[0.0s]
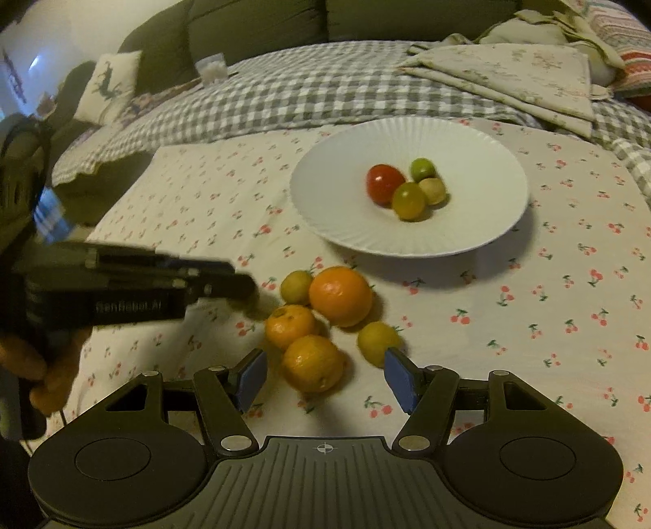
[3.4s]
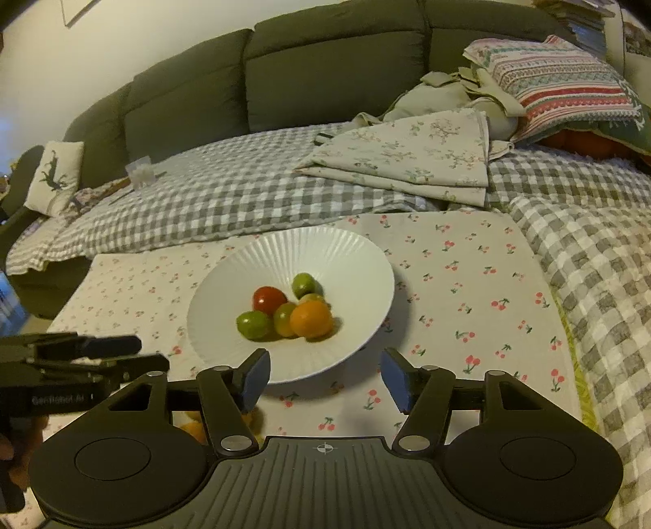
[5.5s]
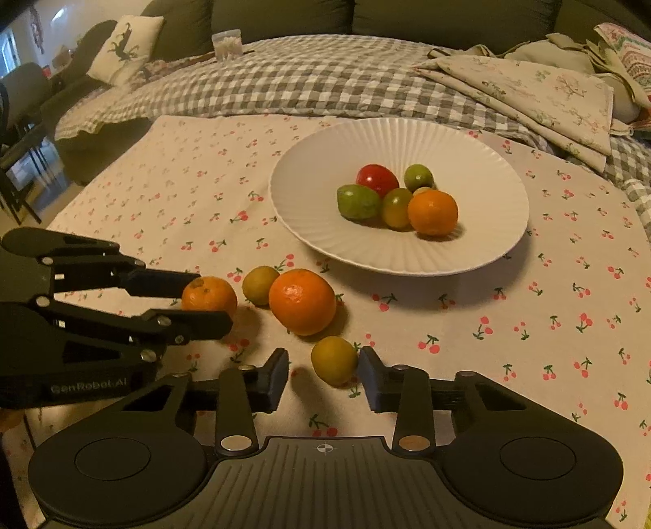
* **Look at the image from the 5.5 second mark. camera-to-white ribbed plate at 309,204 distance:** 235 mm
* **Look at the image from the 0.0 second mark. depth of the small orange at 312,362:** 168 mm
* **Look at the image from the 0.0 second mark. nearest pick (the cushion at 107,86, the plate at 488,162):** the plate
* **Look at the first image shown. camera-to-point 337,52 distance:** 590 mm
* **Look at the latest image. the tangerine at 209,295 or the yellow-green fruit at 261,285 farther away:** the yellow-green fruit
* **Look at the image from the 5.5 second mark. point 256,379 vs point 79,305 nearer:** point 256,379
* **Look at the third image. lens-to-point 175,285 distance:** 178 mm
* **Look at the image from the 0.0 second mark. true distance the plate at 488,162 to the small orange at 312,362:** 239 mm
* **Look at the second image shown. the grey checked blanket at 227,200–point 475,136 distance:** 435 mm
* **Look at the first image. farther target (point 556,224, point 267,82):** point 267,82
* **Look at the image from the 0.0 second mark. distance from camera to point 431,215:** 251 mm
